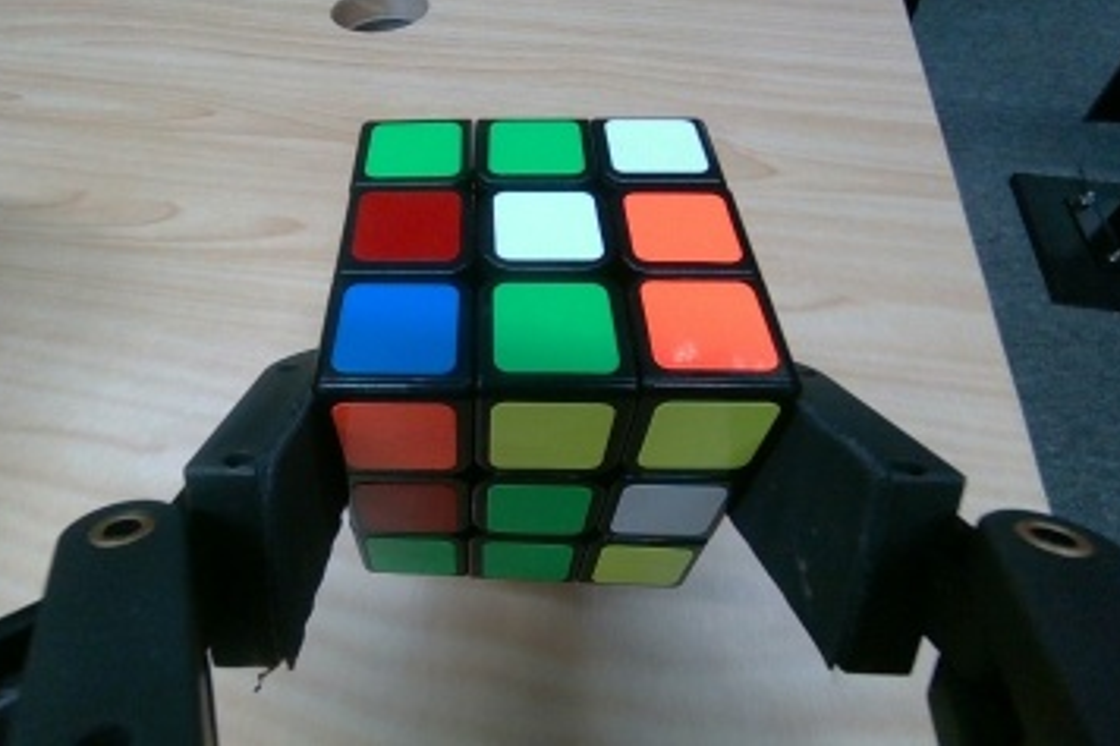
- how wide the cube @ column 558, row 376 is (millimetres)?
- 53 mm
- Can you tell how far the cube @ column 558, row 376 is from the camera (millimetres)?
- 76 mm
